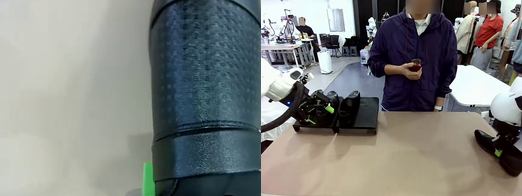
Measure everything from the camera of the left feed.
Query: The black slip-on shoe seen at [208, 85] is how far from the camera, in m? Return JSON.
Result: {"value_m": 0.095}
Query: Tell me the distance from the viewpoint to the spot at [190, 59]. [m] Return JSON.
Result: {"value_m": 0.100}
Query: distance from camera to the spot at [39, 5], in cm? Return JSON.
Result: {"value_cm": 17.0}
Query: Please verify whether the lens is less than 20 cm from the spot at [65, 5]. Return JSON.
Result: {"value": true}
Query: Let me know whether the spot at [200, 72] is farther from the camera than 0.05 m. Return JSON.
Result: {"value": true}
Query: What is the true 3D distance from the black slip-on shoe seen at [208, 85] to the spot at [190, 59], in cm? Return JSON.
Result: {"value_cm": 1.5}
